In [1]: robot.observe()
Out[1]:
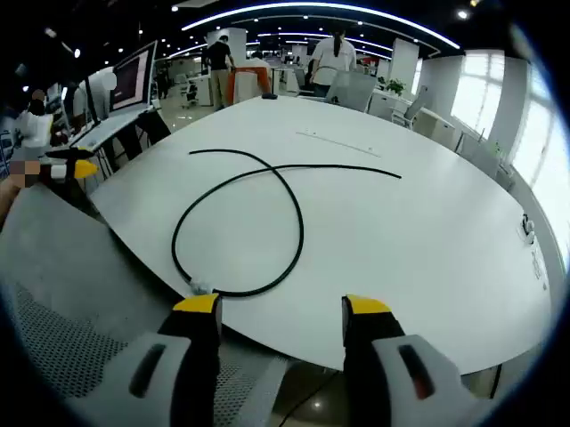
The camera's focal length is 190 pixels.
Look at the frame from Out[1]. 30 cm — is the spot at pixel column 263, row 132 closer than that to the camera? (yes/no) no
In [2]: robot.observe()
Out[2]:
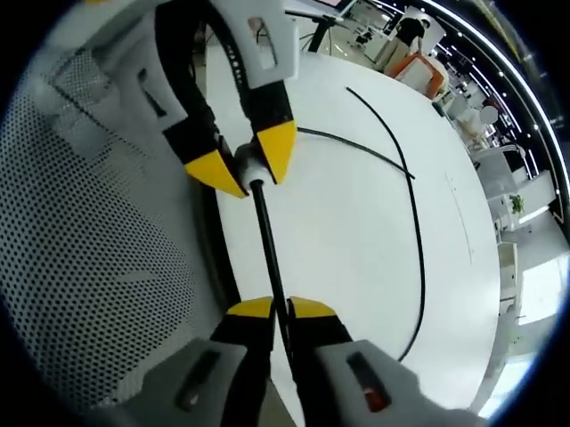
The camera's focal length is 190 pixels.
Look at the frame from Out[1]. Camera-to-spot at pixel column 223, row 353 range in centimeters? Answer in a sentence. It's roughly 16.7 cm from the lens.
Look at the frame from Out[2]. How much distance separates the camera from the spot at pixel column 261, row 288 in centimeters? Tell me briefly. 17.7 cm.
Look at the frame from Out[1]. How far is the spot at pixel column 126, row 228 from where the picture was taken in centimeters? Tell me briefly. About 28.7 cm from the camera.
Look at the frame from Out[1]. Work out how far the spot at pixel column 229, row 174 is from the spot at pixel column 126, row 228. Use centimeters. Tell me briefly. Straight line: 26.4 cm.
